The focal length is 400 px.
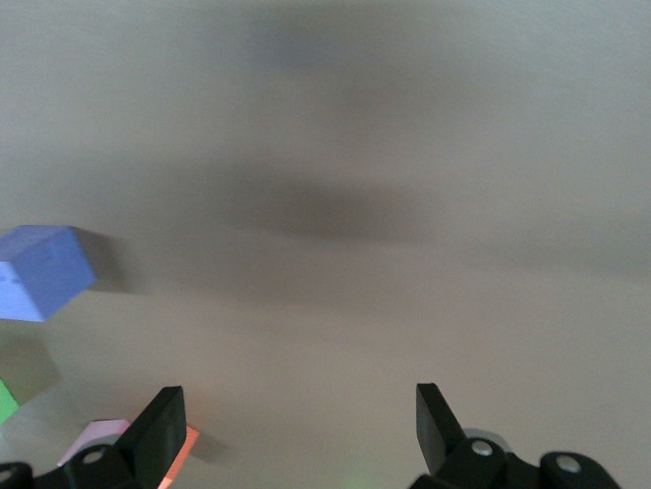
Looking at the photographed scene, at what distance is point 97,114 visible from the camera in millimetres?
289

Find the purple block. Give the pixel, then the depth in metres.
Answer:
[41,270], 0.326 metres

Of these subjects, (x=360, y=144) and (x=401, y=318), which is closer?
(x=360, y=144)

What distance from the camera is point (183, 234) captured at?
1.077 feet

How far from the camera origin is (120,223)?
1.110ft

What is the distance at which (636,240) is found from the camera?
24.4 cm

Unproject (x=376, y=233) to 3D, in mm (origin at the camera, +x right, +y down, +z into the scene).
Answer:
(35, -9, 285)

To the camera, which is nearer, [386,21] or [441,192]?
[386,21]

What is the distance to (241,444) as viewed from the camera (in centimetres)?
47.6

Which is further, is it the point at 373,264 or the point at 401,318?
the point at 401,318

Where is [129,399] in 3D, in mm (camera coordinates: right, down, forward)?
(-247, 191, 486)

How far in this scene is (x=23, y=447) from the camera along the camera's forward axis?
2.099 ft

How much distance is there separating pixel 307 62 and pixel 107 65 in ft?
0.469

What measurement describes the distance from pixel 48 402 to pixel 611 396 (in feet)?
2.174

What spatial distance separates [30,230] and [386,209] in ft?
1.058

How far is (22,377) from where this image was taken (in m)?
0.521

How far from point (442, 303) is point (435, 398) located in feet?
0.578

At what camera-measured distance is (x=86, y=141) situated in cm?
30.3
